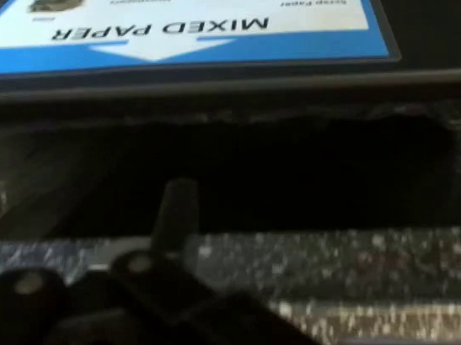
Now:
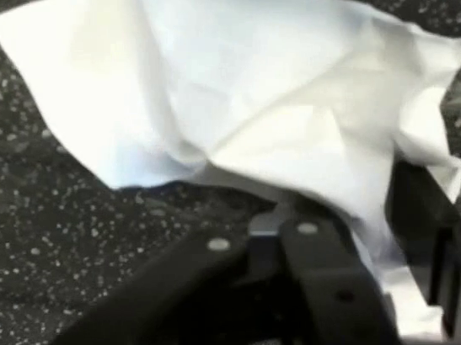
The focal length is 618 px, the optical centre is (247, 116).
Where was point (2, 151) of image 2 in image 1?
out of view
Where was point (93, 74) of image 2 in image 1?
out of view
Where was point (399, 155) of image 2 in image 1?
out of view
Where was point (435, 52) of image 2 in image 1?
out of view
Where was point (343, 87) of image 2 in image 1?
out of view
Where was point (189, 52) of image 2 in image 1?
out of view
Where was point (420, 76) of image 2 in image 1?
out of view
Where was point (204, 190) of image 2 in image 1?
out of view
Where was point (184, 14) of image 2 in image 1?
out of view
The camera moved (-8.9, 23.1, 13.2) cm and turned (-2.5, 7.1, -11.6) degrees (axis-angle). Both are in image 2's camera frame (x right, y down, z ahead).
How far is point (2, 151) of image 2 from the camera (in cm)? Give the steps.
Same point in image 1: out of view, so can't triangulate
Estimated depth: about 18.0 cm
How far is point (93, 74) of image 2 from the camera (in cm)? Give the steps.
Same point in image 1: out of view, so can't triangulate
Estimated depth: about 15.9 cm
